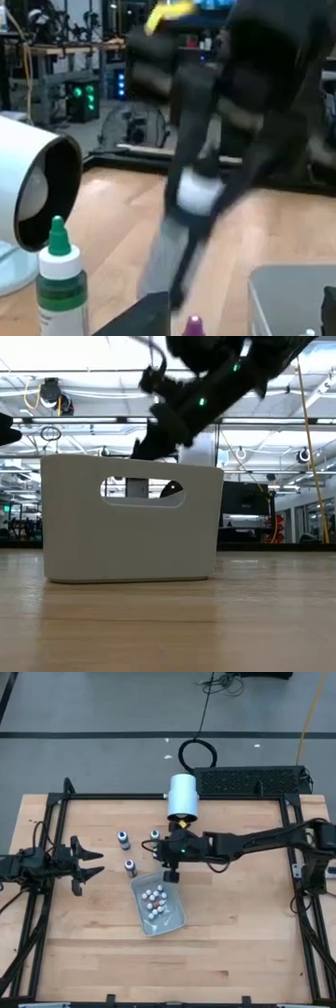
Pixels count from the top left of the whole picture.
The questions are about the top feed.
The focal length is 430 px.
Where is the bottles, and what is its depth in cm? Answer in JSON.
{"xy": [58, 294], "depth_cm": 28.3}
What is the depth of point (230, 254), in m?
0.509
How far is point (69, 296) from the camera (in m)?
0.286
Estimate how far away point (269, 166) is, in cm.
26.2
